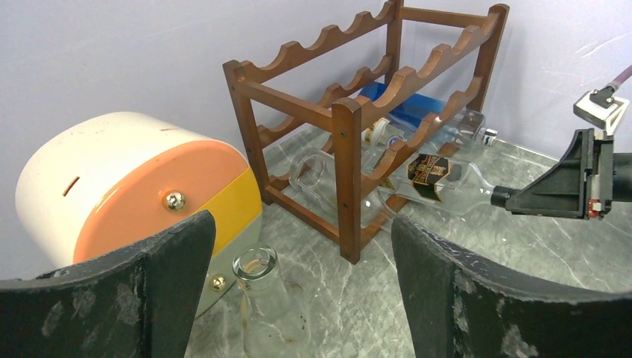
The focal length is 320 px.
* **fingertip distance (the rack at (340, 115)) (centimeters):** 20.9
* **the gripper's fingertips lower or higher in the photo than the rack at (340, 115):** lower
